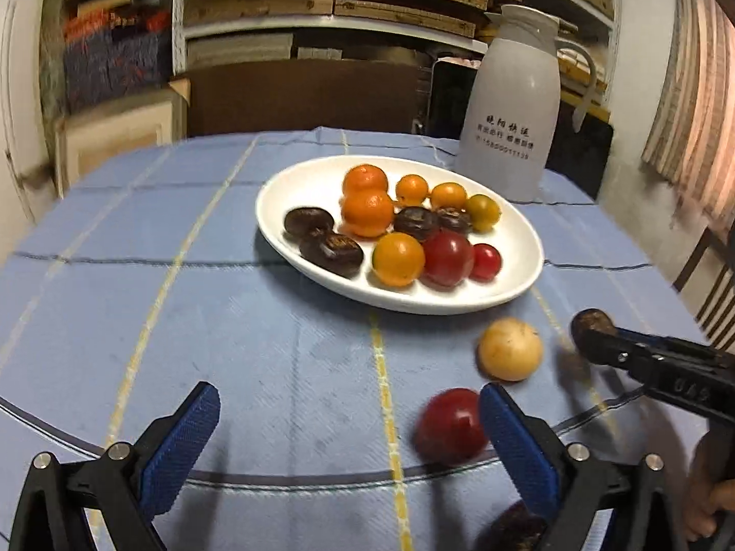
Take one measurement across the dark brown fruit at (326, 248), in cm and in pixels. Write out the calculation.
Real size ≈ 4.3 cm
Endpoints: (304, 239), (361, 263)
Size in pixels = √((361 - 304)² + (263 - 239)²) = 62 px
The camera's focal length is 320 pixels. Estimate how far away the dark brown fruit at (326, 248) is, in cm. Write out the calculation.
Distance = focal length · real size / size in pixels = 320 · 4.3 / 62 = 22.2 cm
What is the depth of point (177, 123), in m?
0.87
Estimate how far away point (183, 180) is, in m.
0.37
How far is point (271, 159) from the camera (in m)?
0.43
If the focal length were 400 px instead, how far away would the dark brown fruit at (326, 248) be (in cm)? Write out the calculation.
Distance = focal length · real size / size in pixels = 400 · 4.3 / 62 = 27.7 cm
